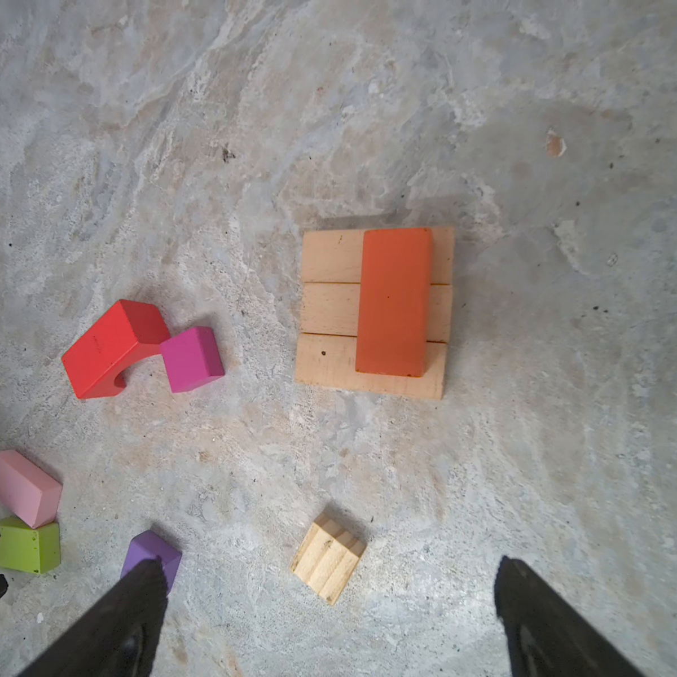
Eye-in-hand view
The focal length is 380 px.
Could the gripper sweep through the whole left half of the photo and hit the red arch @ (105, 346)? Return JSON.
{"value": "yes"}
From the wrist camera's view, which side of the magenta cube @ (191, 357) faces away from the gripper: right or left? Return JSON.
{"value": "left"}
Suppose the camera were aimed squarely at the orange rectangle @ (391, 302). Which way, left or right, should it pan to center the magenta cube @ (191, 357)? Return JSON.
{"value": "left"}
